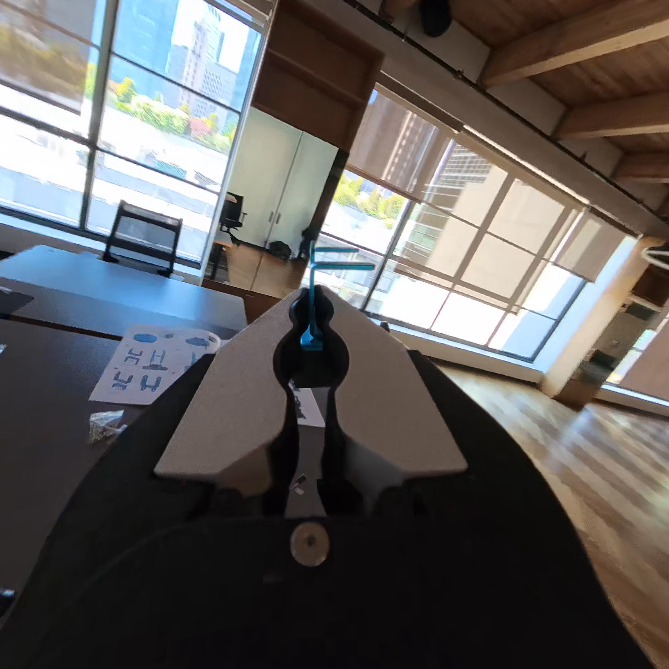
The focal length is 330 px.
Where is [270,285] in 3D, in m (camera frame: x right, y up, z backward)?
(-0.670, 0.521, -3.287)

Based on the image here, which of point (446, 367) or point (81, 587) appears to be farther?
point (446, 367)

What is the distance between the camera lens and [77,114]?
8.753 ft

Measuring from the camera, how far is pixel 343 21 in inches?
105.15

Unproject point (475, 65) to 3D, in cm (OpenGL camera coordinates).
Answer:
(141.4, 273.6, -322.9)

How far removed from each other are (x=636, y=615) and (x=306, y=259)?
11.055 ft

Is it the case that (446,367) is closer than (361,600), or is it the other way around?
(361,600)

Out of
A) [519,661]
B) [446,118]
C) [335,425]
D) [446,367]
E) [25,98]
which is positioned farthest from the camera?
[446,367]

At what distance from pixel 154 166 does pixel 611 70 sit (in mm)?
4325

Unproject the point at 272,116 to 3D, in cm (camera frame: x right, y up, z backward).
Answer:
(-52.8, 186.1, -264.2)

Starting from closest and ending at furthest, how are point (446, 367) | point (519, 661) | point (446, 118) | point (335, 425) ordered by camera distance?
point (519, 661), point (335, 425), point (446, 118), point (446, 367)

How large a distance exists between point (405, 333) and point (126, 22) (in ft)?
14.052

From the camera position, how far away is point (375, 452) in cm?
7.0

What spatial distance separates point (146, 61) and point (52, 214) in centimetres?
168.8

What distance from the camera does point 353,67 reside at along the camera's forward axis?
2865 millimetres

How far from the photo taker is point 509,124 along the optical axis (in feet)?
11.784

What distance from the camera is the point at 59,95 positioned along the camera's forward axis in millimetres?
2587

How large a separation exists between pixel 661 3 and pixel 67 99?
14.360 ft

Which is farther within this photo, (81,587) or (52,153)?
(52,153)

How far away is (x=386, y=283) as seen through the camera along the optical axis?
14.713 feet

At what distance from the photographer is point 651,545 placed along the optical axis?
2864 mm

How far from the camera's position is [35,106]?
8.435 ft

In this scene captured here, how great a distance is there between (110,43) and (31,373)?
3.568m
